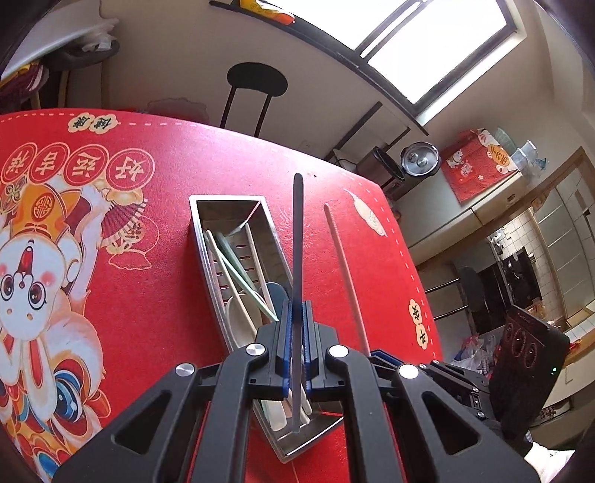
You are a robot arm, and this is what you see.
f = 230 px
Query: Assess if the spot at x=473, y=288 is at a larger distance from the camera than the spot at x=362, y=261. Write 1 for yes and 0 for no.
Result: 1
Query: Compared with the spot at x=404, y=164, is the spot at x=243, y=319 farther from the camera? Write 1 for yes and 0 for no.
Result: 0
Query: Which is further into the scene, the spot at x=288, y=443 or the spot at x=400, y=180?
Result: The spot at x=400, y=180.
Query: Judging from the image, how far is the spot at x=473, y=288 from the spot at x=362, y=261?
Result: About 95.4 cm.
